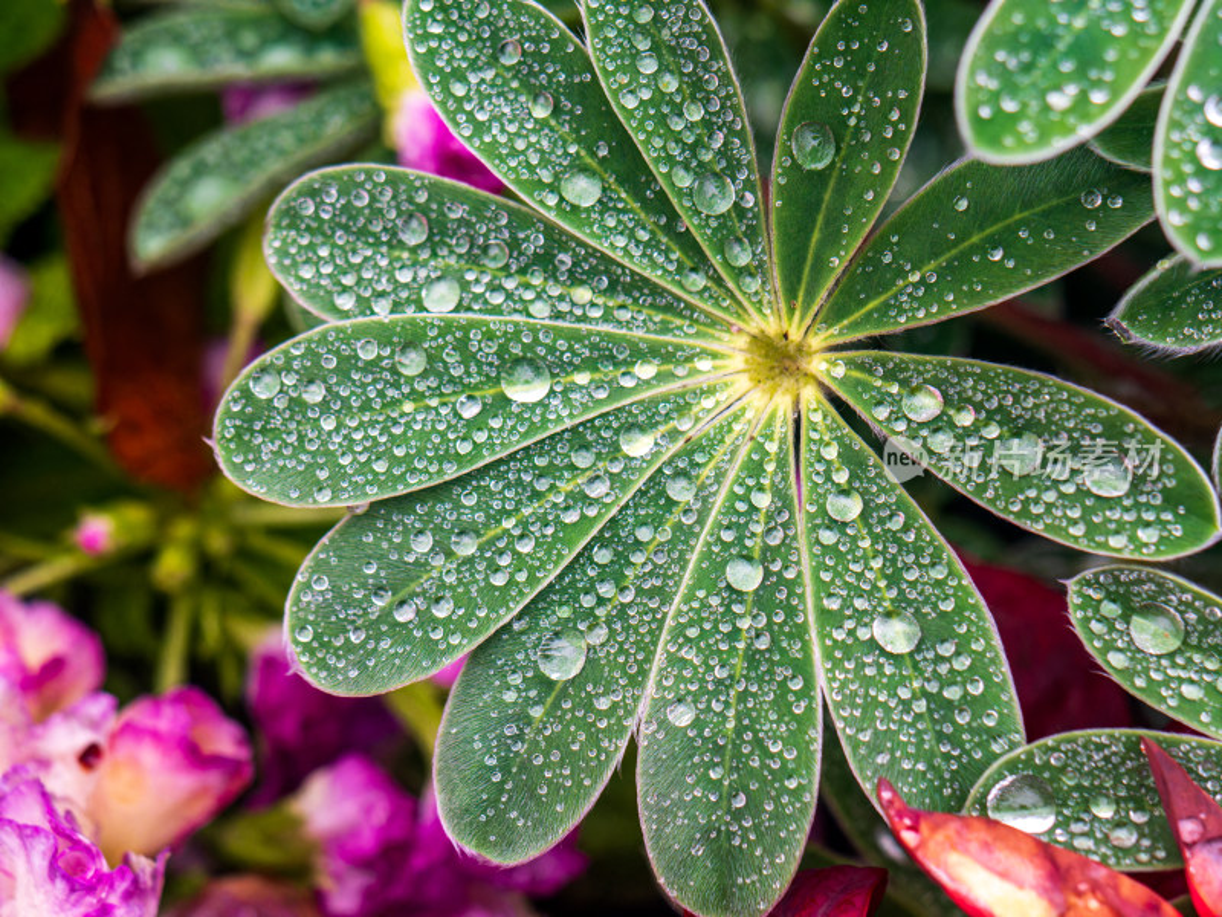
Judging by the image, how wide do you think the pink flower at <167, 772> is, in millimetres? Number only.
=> 12
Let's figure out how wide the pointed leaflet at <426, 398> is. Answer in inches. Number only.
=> 0.5
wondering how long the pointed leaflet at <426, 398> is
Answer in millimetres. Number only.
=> 40
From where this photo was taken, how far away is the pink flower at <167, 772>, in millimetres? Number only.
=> 129
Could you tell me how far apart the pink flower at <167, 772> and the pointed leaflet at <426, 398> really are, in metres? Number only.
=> 0.047
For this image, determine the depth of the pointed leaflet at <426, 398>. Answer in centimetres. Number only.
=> 11.0
